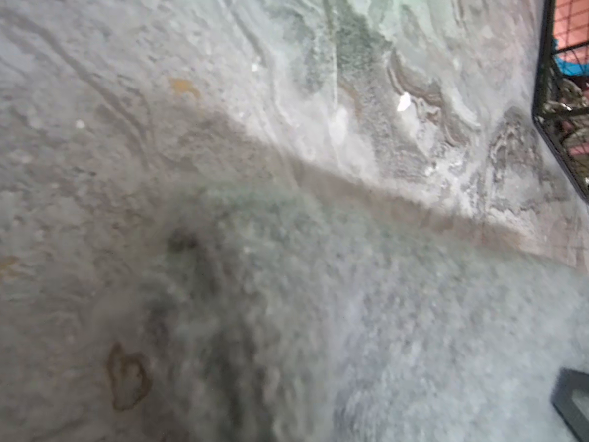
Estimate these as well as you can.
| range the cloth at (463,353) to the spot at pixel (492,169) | 14.7 cm |
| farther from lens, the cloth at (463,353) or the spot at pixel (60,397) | The cloth at (463,353) |
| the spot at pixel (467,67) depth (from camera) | 20.3 cm |
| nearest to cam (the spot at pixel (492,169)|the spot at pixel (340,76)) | The spot at pixel (340,76) |
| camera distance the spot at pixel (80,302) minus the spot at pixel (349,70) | -5.8 cm |
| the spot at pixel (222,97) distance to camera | 10.0 cm |
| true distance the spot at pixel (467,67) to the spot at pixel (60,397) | 23.9 cm |
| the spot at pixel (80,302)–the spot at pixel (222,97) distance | 6.5 cm |
